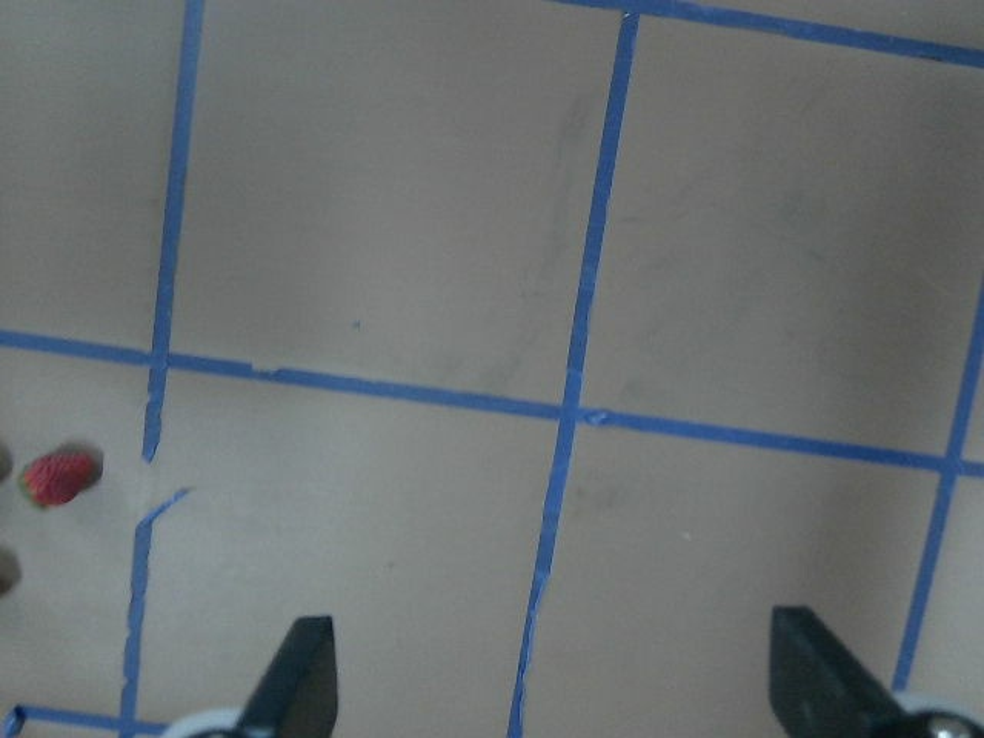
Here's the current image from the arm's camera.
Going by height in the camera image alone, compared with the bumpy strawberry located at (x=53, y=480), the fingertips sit lower.
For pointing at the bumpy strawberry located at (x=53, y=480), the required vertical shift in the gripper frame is down.
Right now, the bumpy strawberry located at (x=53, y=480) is 35.5 centimetres from the gripper tips.
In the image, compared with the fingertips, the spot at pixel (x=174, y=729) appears lower.
